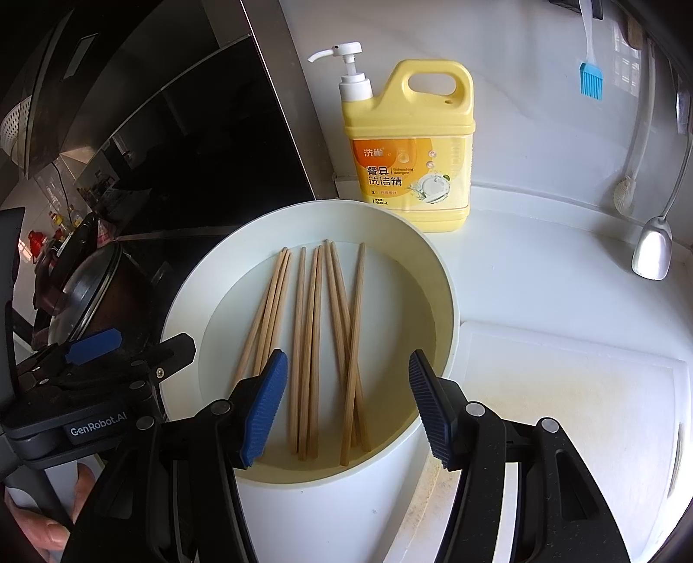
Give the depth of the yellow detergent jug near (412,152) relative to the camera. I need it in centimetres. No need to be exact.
24 centimetres
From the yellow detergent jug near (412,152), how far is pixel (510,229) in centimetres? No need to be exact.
19 centimetres
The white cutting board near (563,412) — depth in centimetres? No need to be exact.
17 centimetres
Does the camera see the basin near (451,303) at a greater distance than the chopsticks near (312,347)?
Nope
